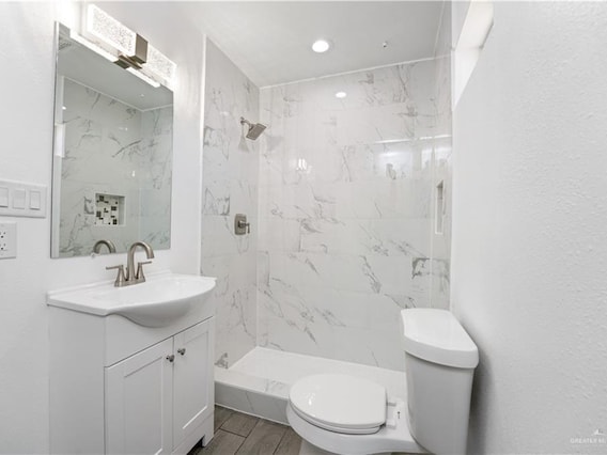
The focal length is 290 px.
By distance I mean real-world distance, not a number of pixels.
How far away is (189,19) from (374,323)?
252 cm

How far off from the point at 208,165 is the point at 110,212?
778mm

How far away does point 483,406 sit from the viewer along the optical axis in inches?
36.6

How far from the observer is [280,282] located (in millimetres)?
2647

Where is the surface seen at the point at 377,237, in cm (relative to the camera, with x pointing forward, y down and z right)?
(239, 8, 59)

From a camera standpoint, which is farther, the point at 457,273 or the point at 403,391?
the point at 403,391

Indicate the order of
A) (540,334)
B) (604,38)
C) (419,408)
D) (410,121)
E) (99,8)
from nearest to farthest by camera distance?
1. (604,38)
2. (540,334)
3. (419,408)
4. (99,8)
5. (410,121)

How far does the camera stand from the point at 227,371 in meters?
2.12

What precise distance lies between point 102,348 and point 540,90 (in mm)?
1427

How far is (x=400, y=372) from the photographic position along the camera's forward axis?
7.64 ft

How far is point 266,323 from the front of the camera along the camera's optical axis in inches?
105

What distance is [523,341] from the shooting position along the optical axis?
659 mm

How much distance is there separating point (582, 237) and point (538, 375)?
0.30 m

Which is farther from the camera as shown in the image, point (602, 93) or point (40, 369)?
point (40, 369)

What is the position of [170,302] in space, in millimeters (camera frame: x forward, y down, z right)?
(1135, 297, -527)

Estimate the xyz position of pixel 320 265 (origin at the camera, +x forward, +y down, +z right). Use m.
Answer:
(2.53, 0.33, 0.14)

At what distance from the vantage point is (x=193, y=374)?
4.70 feet

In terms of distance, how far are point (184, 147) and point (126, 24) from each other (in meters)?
0.67

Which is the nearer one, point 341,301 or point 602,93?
point 602,93

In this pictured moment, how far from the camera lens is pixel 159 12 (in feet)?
5.35

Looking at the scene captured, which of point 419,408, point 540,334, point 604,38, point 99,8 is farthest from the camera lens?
point 99,8

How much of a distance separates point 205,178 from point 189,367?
1.20 m

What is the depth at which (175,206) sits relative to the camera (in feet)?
5.87
